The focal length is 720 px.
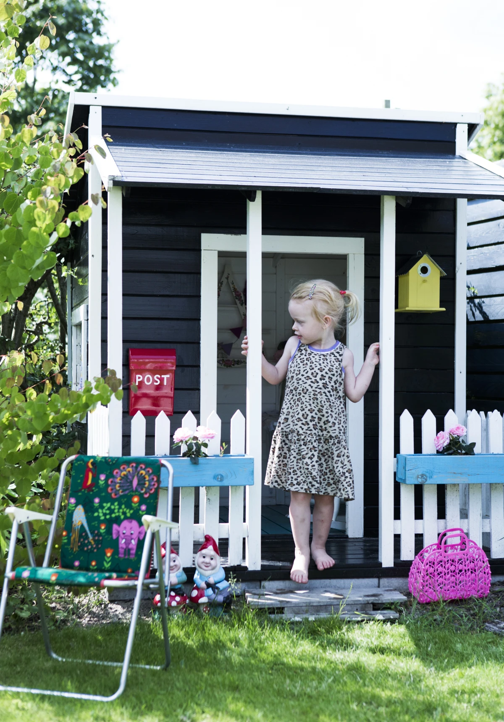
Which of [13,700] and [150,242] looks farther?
[150,242]

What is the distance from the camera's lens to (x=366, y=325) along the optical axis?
17.8 feet

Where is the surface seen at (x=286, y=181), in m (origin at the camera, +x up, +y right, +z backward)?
(1.00, 0.19, -4.01)

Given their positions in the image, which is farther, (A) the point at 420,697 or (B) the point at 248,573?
(B) the point at 248,573

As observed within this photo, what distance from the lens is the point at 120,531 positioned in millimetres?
3383

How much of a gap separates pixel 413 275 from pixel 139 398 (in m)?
2.12

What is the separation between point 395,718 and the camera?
2.66 m

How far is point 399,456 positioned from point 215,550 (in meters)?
1.24

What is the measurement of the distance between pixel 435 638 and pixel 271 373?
5.51 ft

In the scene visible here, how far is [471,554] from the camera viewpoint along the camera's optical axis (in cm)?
412

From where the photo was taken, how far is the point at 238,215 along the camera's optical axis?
5.28 metres

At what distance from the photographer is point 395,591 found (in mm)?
4133

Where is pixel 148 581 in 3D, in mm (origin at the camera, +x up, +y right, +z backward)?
(-891, -421, -2918)

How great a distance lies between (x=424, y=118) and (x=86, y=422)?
3.73m

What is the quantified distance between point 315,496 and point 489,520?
1.17 m

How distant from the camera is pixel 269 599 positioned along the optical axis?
12.8ft

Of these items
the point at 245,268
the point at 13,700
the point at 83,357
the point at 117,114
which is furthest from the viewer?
the point at 245,268

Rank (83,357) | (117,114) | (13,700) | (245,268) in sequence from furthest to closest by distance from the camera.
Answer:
(245,268)
(83,357)
(117,114)
(13,700)

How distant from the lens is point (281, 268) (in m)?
7.32

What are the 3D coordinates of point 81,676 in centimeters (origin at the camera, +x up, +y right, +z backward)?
(-131, -71, -300)

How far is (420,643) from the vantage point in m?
3.47

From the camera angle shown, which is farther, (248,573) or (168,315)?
(168,315)

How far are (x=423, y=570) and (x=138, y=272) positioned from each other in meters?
2.75
